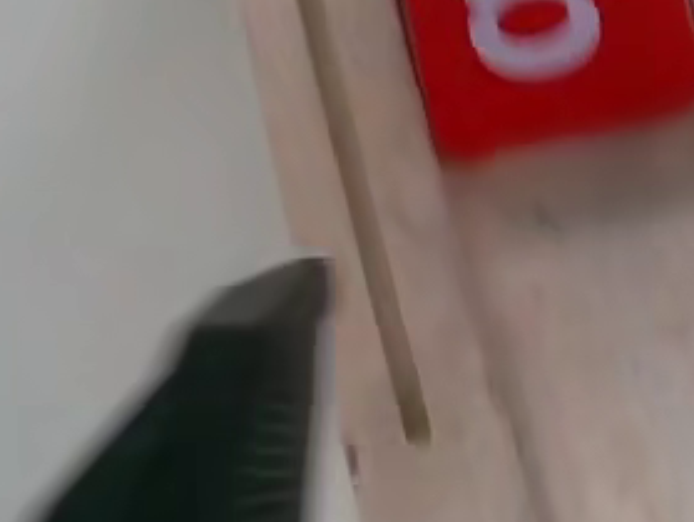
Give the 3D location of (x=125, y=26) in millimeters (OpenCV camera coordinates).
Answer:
(-31, -34, 144)

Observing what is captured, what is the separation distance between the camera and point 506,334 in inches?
4.53

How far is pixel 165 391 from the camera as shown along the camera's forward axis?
0.259ft

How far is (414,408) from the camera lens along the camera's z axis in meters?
0.11

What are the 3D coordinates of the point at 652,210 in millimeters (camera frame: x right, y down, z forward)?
(37, -6, 115)

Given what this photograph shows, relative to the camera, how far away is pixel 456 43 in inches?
4.27

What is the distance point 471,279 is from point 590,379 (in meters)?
0.02

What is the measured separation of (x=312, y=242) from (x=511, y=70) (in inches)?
1.19

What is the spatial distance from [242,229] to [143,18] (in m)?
0.04

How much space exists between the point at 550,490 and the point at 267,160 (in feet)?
0.19

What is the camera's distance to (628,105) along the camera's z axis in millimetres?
105

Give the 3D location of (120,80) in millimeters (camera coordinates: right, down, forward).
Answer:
(-32, -26, 143)

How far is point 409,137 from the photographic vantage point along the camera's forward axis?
11.5 cm

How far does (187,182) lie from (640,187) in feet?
0.20

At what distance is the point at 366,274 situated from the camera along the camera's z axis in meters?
0.11

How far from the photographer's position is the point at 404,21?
11.6 centimetres

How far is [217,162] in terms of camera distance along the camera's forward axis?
0.454 ft

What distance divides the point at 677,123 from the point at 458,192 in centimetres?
2.8
